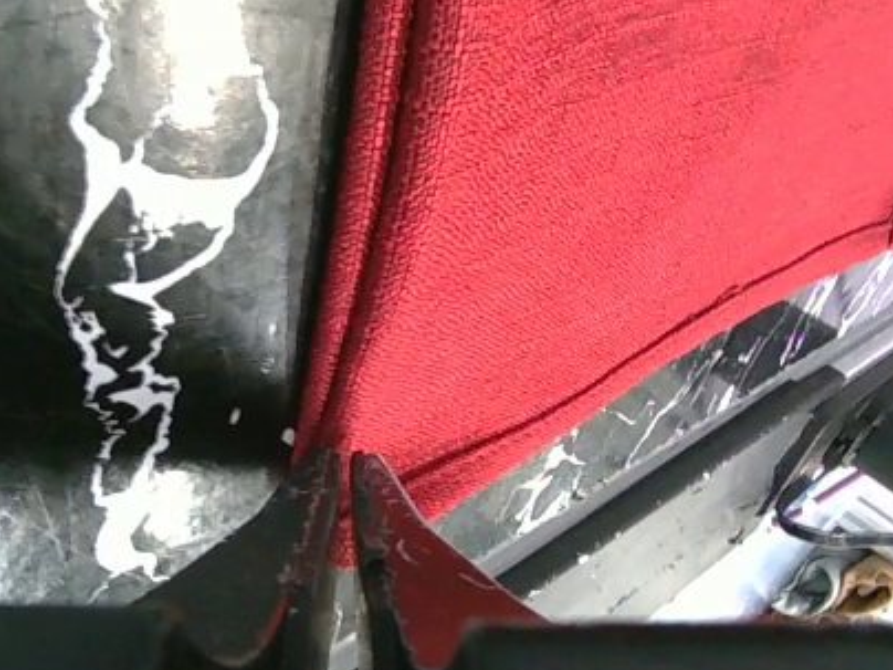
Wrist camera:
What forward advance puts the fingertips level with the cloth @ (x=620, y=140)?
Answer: 45 millimeters.
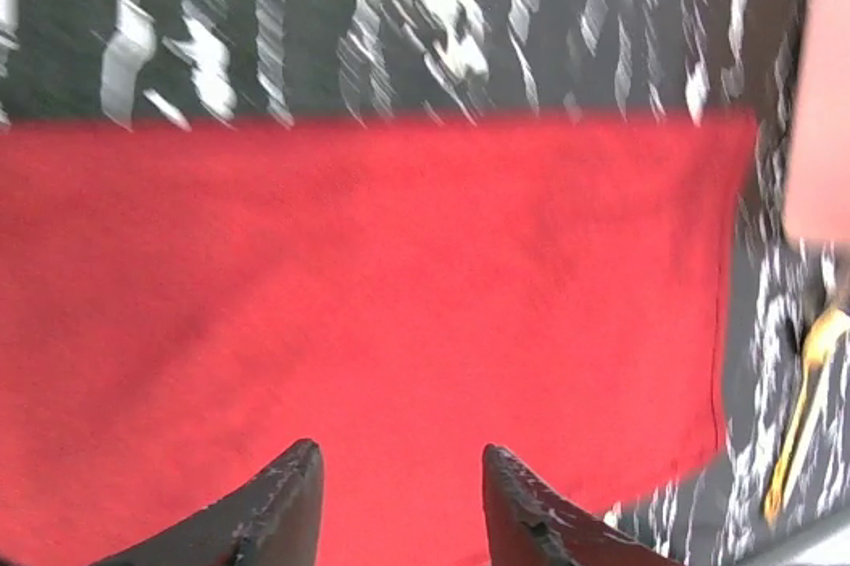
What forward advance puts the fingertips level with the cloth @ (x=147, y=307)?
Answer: 93 millimeters.
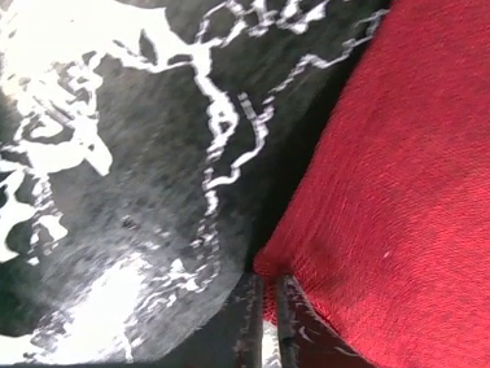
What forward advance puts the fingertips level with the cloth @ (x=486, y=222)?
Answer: 11 millimeters.
